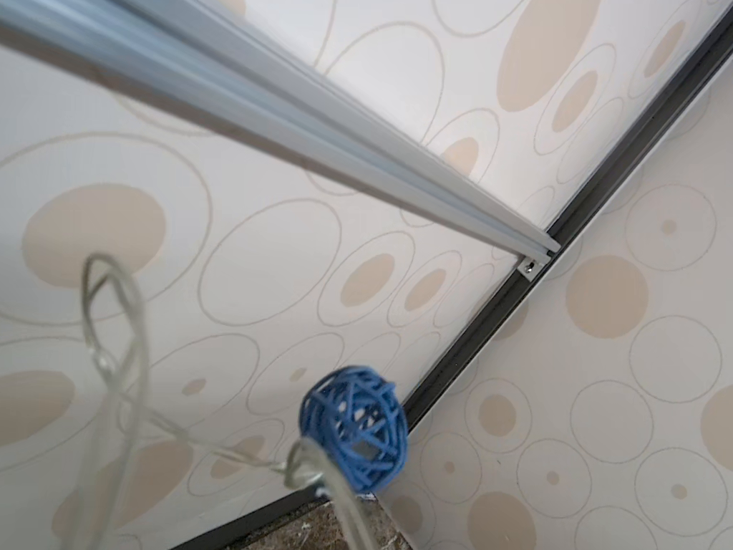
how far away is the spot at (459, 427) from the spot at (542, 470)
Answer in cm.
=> 13.7cm
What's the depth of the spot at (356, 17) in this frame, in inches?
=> 9.5in
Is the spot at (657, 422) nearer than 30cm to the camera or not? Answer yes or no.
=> no
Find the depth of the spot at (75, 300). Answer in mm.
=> 253mm
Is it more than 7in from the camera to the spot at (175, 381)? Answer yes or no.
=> yes
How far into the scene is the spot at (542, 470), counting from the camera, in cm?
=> 64.5cm
